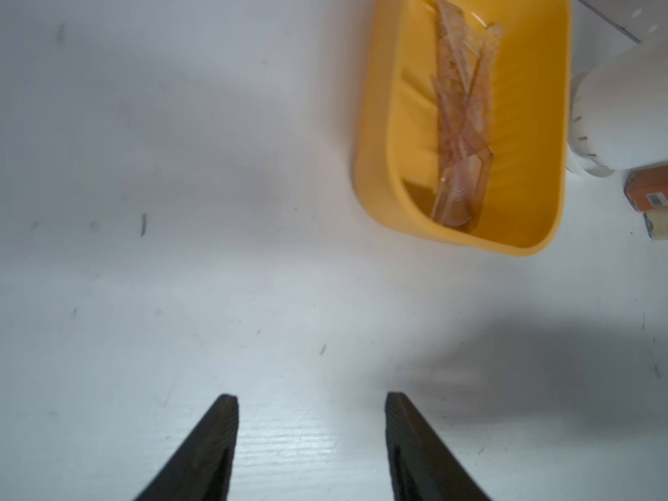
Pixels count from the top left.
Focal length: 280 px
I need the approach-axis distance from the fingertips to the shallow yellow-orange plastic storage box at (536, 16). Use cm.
Around 25 cm to go.
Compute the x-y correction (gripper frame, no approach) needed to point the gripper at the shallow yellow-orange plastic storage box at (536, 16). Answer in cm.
Move 20 cm to the right and 15 cm up.
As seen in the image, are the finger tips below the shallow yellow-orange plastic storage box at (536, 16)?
Yes.
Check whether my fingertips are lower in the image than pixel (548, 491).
No.
